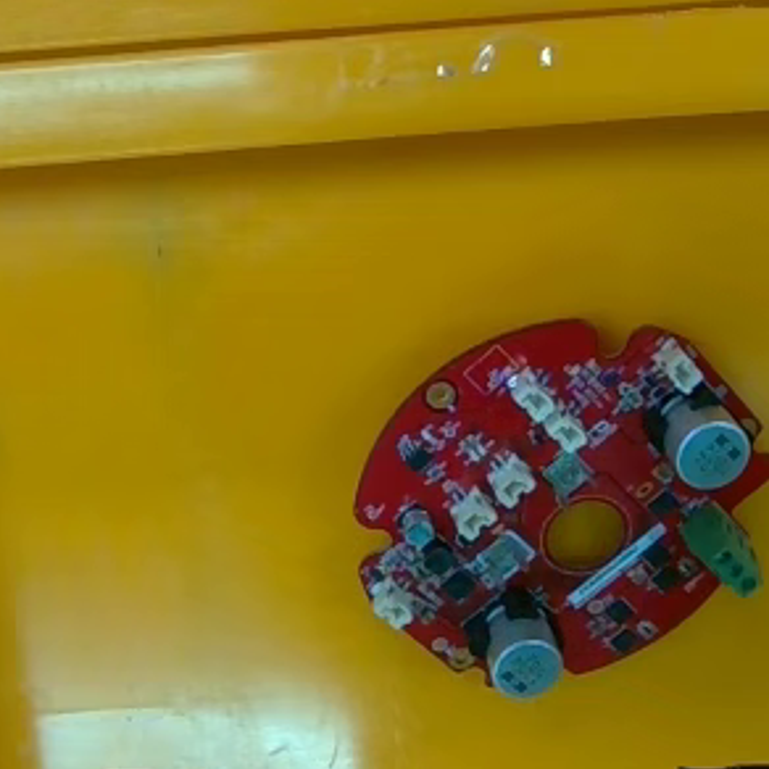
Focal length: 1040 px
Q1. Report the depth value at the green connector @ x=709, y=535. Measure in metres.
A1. Somewhere near 0.231 m.

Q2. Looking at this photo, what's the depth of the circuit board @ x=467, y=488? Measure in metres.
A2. I'd say 0.226 m.

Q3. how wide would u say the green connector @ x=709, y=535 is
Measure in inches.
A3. 0.4 in or so.

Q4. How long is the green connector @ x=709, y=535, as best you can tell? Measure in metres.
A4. I'd guess 0.022 m.

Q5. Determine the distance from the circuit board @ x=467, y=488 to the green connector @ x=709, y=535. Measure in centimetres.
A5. About 5.6 cm.

